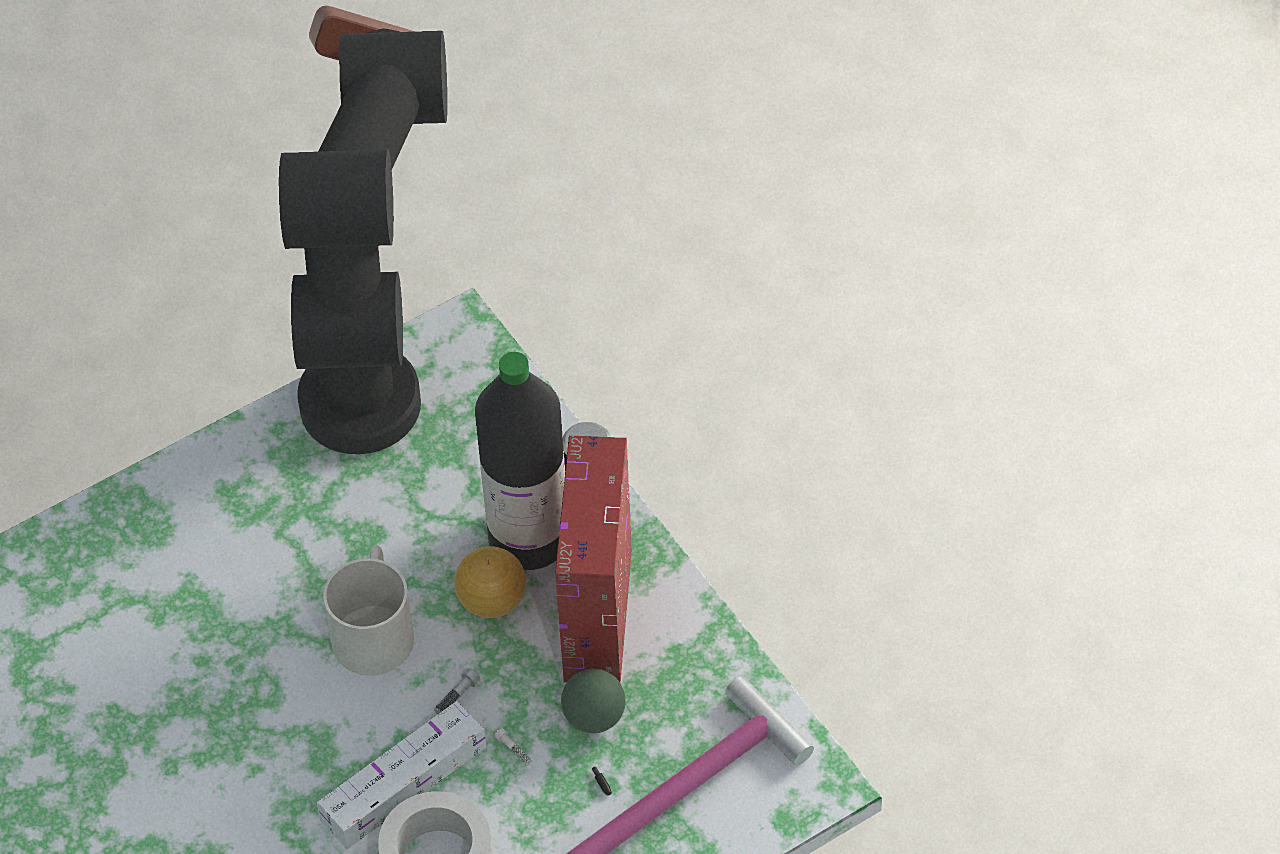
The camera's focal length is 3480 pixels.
(1) What distance is the mug @ (369, 615) from the camera at in meters? Digits only.
Solution: 3.69
(2) What distance is the bolt @ (507, 741) from the camera at in meters? Digits only.
Solution: 3.59
(3) What distance is the ball @ (593, 701) from the camera at in meters? Digits only.
Solution: 3.56
(4) What distance is the box @ (594, 555) from the camera at in meters? Digits only.
Solution: 3.49
(5) What distance is pixel (67, 413) from the camera at in meters? Digits only.
Solution: 4.66
(6) What distance is pixel (633, 474) from the camera at in meters? Digits only.
Solution: 4.58
(7) Which is nearer in depth, pixel (1098, 755) or pixel (870, 789)?
Solution: pixel (870, 789)
(8) Pixel (1169, 333) or pixel (346, 281), farther from camera?
Solution: pixel (1169, 333)
